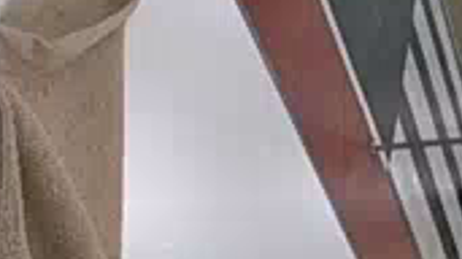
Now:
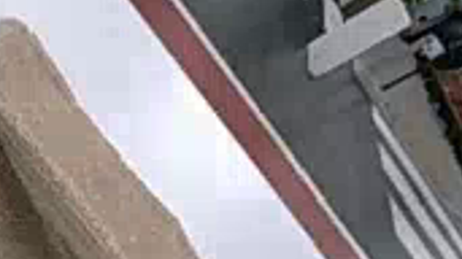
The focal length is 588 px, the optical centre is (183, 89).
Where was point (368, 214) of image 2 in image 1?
[380, 58]
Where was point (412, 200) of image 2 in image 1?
[430, 56]
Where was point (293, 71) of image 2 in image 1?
out of view
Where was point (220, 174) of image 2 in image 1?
out of view
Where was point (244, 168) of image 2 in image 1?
out of view
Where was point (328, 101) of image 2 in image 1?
out of view
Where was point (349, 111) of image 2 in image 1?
out of view
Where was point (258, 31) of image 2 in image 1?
out of view
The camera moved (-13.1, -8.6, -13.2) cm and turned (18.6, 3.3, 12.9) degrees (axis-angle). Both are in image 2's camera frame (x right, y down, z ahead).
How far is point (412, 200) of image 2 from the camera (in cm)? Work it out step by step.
Match in image 1: (430, 56)
Lens distortion: small
With the camera's turn undone = (430, 56) rotated by (-18.6, -3.3, -12.9) degrees = (404, 196)
Parallax in x = 404 - 412 = -8 px, too small to triangulate
Estimated depth ≈ 569.7 cm
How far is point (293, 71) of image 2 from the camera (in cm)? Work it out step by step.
Match in image 1: out of view, so can't triangulate
Estimated depth ≈ 452.6 cm
